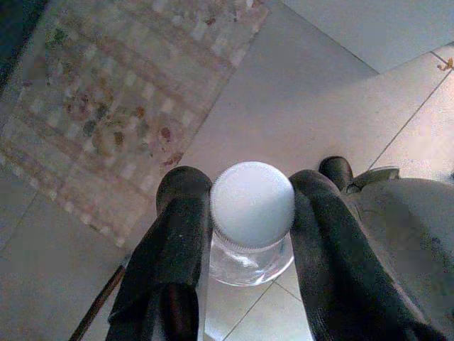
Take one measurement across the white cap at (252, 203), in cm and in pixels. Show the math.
Actual size ≈ 2.6 cm
Edges: (252, 162), (252, 248)
Size in pixels = 248 − 162 = 86 px
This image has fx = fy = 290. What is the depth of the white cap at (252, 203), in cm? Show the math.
Depth = focal length × actual size ÷ size in pixels = 290 × 2.6 ÷ 86 = 8.8 cm
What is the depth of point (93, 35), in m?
0.66
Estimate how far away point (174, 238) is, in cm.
6.4
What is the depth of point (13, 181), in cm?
74.0
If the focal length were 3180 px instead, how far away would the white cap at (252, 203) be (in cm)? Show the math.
Depth = focal length × actual size ÷ size in pixels = 3180 × 2.6 ÷ 86 = 96.1 cm
